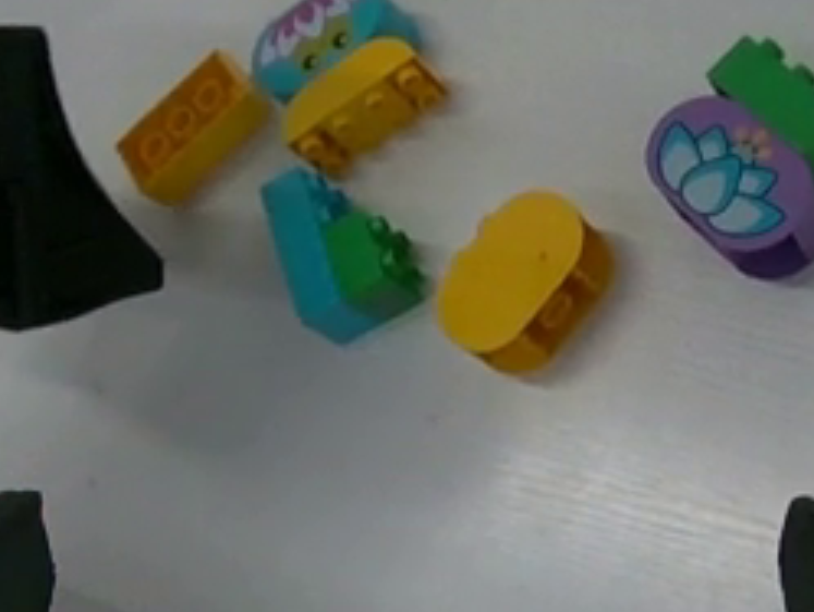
Teleop here, how wide is the purple lego at (740, 188) so I can set the jaws in cm? Digits only. 3.9
What is the longest measurement of the purple lego at (740, 188) in cm? Digits only. 6.9
What depth would a depth sensor at the camera report for the purple lego at (740, 188) in cm? Digits only. 41.4
